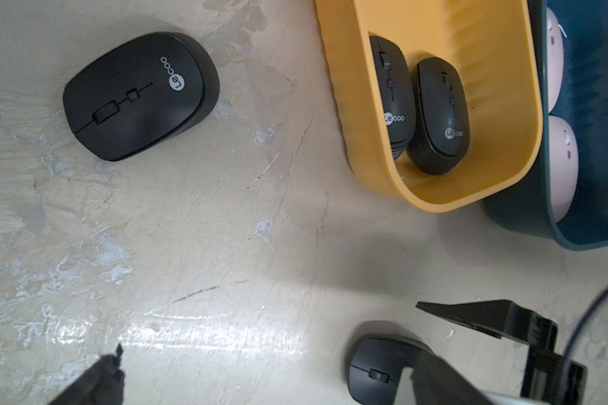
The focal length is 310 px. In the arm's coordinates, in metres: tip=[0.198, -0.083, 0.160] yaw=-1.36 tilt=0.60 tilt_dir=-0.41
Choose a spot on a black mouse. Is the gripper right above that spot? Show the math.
Black mouse: pixel (441, 143)
Where the gripper would land: (204, 271)
Offset right in the picture ≈ 0.192 m
Offset up in the picture ≈ 0.092 m
Picture right, in the arm's axes = (cos(yaw), sin(yaw)) = (cos(-1.36), sin(-1.36)) = (0.209, -0.978)
Picture up, in the arm's axes = (-sin(yaw), cos(yaw)) = (0.978, 0.209)
Move = offset right * picture right + offset up * picture up = 0.192 * (0.209, -0.978) + 0.092 * (0.978, 0.209) = (0.130, -0.169) m
Goal = tip + move = (0.198, -0.083) + (0.130, -0.169) = (0.328, -0.252) m
Length of the move = sqrt(0.130^2 + (-0.169)^2) = 0.213 m
Lined up (within 0.02 m)? 0.213 >= 0.02, so no
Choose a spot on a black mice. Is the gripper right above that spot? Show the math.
Black mice: pixel (145, 92)
Where the gripper would land: (204, 271)
Offset right in the picture ≈ -0.039 m
Offset up in the picture ≈ 0.110 m
Picture right, in the arm's axes = (cos(yaw), sin(yaw)) = (cos(-1.36), sin(-1.36)) = (0.209, -0.978)
Picture up, in the arm's axes = (-sin(yaw), cos(yaw)) = (0.978, 0.209)
Move = offset right * picture right + offset up * picture up = -0.039 * (0.209, -0.978) + 0.110 * (0.978, 0.209) = (0.099, 0.061) m
Goal = tip + move = (0.198, -0.083) + (0.099, 0.061) = (0.297, -0.022) m
Length of the move = sqrt(0.099^2 + 0.061^2) = 0.116 m
Lined up (within 0.02 m)? 0.116 >= 0.02, so no
